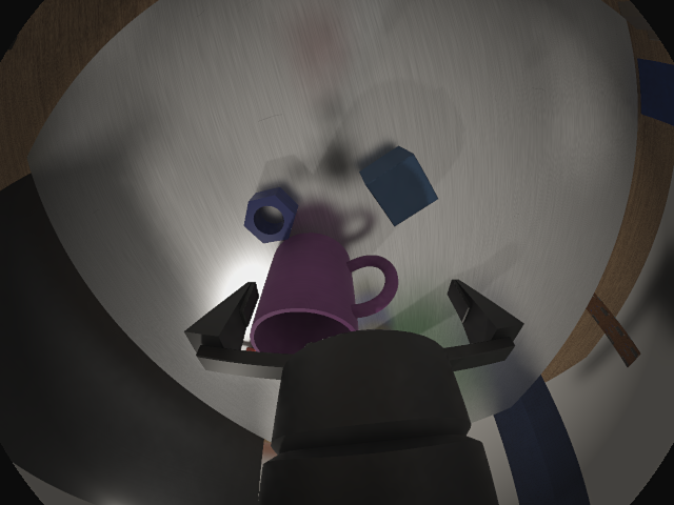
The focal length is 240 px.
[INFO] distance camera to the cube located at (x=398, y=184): 5.9 inches.
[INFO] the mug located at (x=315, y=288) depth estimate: 6.0 inches.
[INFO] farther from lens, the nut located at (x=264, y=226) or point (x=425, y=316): Point (x=425, y=316).
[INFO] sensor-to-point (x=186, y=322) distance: 11.1 inches.
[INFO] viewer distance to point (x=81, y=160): 5.8 inches.
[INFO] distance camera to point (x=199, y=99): 5.6 inches.
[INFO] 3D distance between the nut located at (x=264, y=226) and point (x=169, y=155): 4.4 inches.
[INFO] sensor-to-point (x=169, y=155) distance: 6.5 inches.
